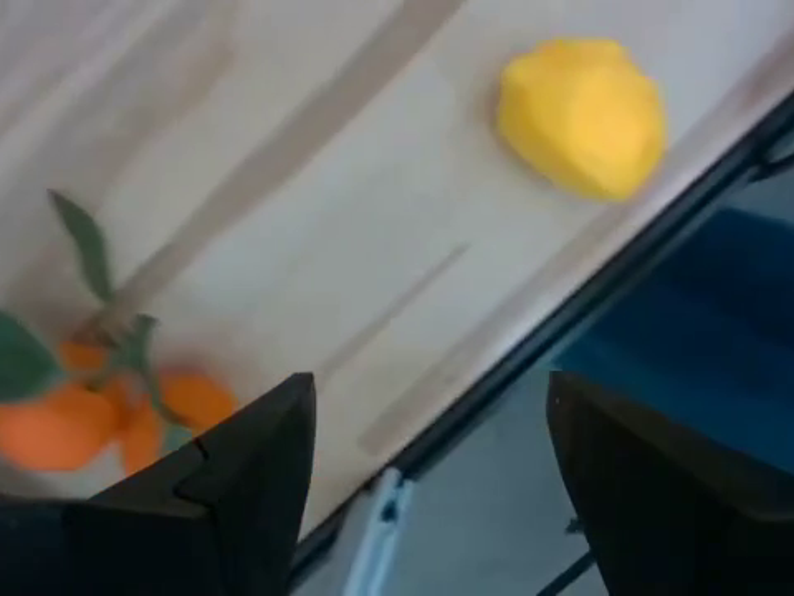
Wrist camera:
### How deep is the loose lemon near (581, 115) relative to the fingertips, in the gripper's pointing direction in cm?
around 8.9 centimeters

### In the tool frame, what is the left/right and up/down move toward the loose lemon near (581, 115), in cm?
right 5.5 centimeters; up 5.4 centimeters

